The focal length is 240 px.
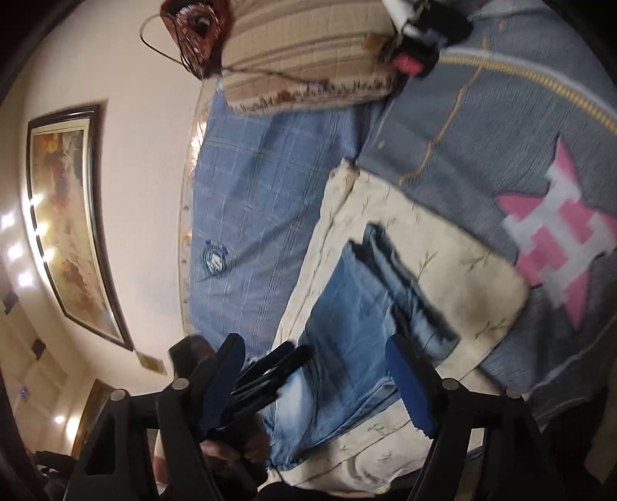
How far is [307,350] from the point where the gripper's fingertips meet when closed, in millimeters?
130

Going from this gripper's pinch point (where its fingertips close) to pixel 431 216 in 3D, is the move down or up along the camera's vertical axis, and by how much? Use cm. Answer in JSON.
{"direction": "up", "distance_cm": 7.9}

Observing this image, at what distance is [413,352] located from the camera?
91 mm

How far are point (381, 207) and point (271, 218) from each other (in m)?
0.421

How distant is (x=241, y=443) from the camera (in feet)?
0.679

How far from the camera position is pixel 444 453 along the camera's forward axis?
1.61 inches

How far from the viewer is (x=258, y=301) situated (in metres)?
0.782

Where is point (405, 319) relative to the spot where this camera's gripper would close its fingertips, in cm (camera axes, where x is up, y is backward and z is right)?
(0.0, -3.8, 6.9)

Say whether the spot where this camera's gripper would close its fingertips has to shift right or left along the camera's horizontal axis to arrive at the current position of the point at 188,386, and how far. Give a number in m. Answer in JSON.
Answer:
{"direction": "left", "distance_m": 0.046}

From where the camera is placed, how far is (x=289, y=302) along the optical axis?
736 millimetres

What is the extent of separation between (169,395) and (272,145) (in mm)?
580

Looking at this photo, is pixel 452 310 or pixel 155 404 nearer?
pixel 155 404

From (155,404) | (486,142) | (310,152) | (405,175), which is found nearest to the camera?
(155,404)

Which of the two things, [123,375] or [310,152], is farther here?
[123,375]

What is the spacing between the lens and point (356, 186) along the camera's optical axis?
0.355m

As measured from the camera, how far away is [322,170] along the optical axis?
511 millimetres

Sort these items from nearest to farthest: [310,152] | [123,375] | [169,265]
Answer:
1. [310,152]
2. [169,265]
3. [123,375]

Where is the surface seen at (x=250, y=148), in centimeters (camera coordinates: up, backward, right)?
(31.8, -54.3, -16.3)

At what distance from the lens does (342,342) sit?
247 millimetres

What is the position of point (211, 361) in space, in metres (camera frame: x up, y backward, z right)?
(-0.037, -0.086, -0.042)

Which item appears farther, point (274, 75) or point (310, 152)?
point (310, 152)

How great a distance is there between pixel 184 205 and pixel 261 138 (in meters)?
0.613

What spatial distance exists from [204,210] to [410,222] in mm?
685

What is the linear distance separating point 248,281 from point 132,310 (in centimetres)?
126.3

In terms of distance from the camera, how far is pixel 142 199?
0.905 metres

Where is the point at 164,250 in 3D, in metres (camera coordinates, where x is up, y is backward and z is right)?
(0.106, -1.065, -0.785)

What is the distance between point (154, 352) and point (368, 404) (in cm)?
208.3
